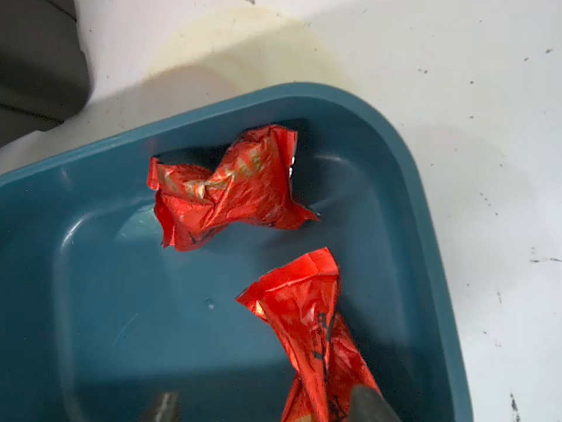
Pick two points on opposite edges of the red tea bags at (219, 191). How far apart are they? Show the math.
Physical size ≈ 7.2 cm
Edges: (154, 208), (291, 174)
Size in the image = √((291 − 154)² + (208 − 174)²) = 141 px
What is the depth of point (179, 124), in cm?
17.6
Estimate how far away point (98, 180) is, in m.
0.22
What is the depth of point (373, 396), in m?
0.09
